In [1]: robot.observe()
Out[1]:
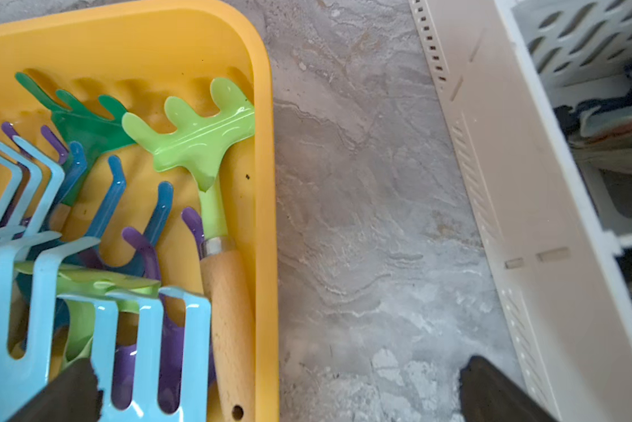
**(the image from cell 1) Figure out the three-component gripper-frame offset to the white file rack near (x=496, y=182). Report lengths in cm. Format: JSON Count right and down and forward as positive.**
{"right_cm": 9, "down_cm": -1, "forward_cm": 8}

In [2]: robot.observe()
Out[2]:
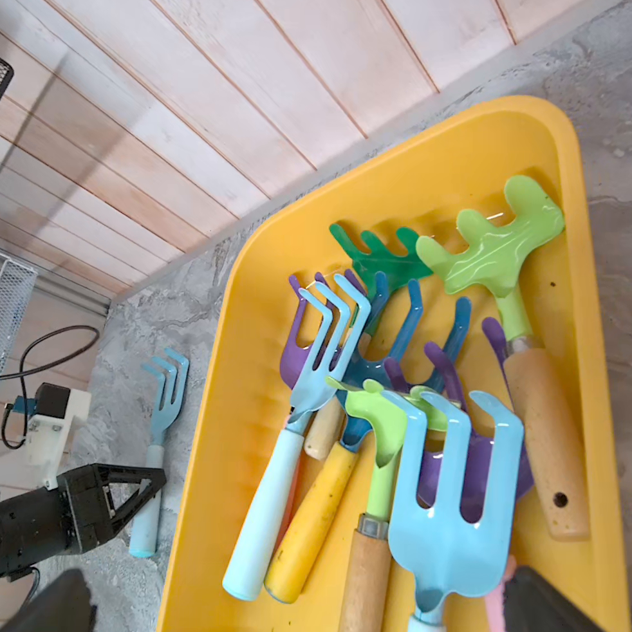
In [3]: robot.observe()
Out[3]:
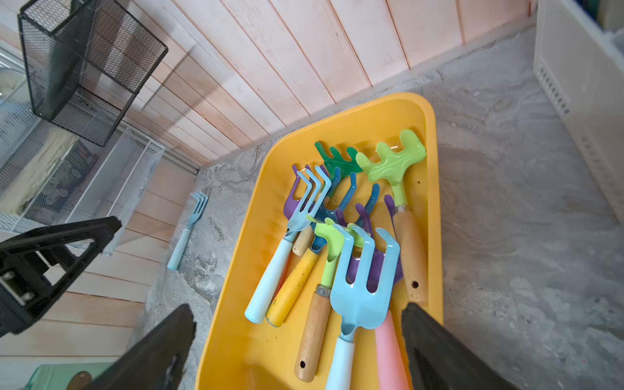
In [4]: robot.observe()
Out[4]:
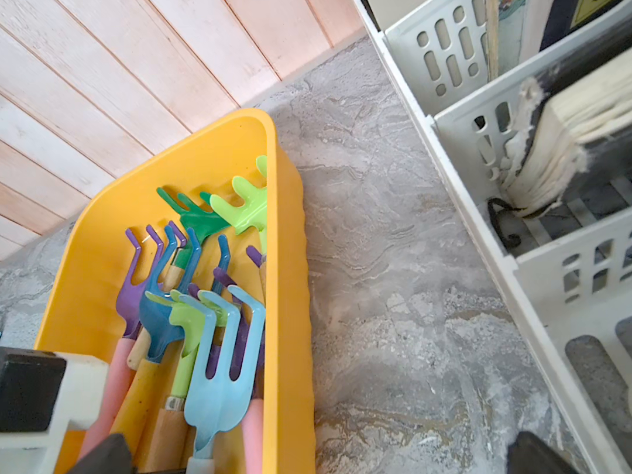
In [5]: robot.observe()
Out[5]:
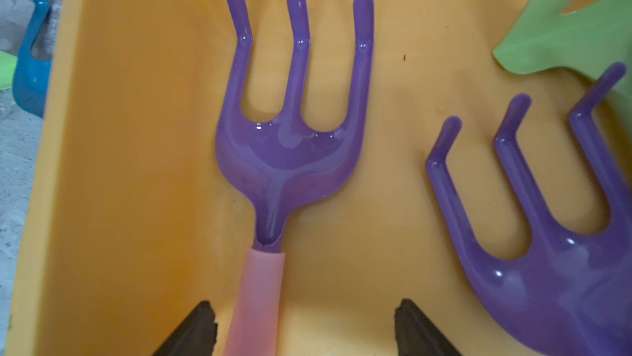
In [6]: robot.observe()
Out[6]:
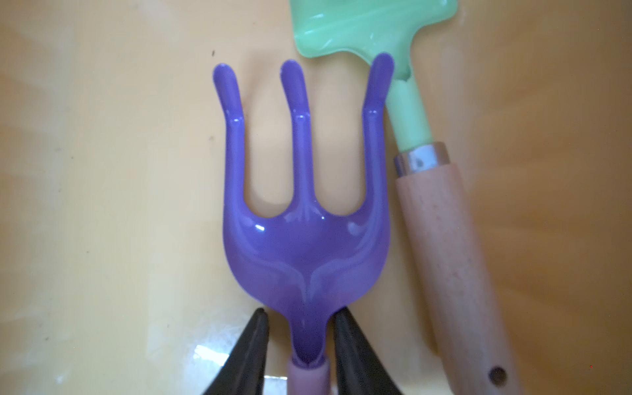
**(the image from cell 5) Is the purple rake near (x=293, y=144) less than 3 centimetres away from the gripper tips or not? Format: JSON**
{"result": false}

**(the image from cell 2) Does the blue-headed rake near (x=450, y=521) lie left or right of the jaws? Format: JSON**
{"result": "right"}

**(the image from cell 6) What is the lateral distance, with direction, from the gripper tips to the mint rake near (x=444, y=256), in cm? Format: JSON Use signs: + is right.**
{"right_cm": 5}

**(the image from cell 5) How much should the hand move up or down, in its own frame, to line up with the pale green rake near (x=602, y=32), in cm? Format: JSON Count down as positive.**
{"down_cm": -8}

